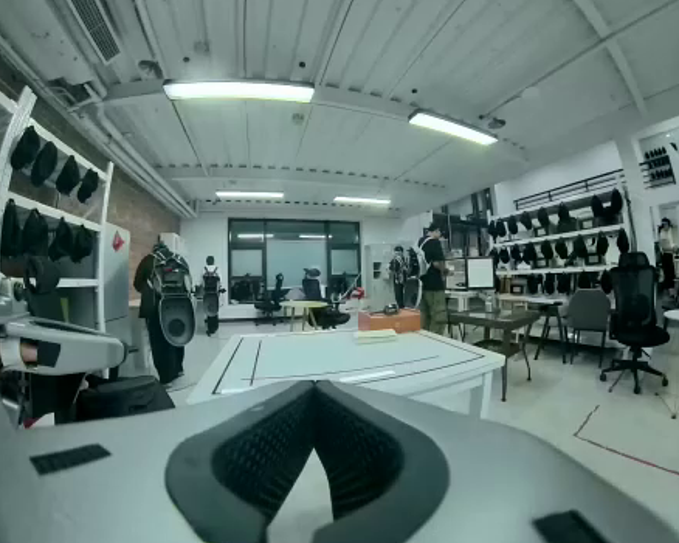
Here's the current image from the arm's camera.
Input: Depth to the spot at (175, 141), please.
Output: 8 ft
Input: At what distance from the camera does the spot at (174, 78) appear?
Output: 5 ft
Input: Is the spot at (456, 126) further back in the scene than the spot at (196, 351)? Answer yes or no.
Output: no
Input: depth of the spot at (211, 247)
Output: 15 ft
Input: Would you say the spot at (295, 73) lies more than 9 ft from where the camera is? Answer yes or no.
Output: no
